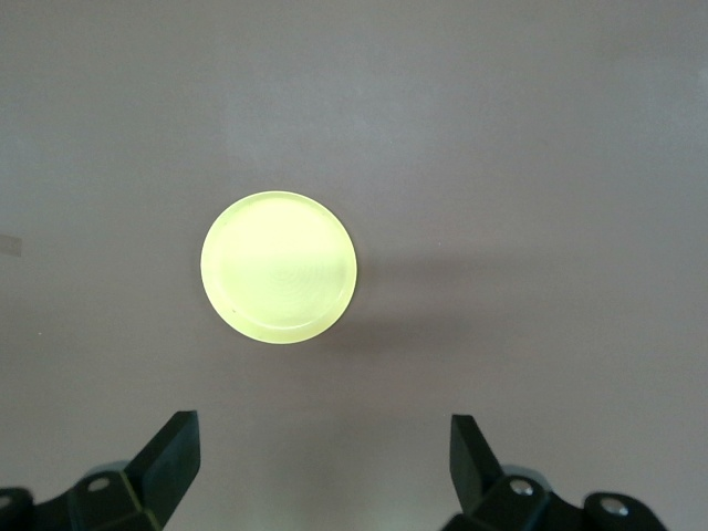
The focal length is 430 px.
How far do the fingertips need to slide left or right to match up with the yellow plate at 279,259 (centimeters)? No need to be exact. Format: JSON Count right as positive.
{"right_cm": -8}

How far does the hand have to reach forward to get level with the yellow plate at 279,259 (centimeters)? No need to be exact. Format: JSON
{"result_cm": 37}

